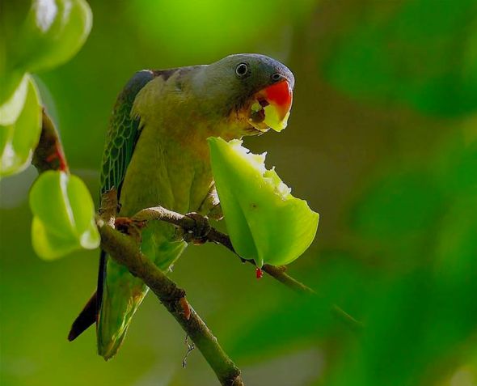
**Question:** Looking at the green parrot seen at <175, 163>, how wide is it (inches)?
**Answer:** about 2.4 in

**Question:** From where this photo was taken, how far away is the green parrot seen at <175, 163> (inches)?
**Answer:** about 18.0 in

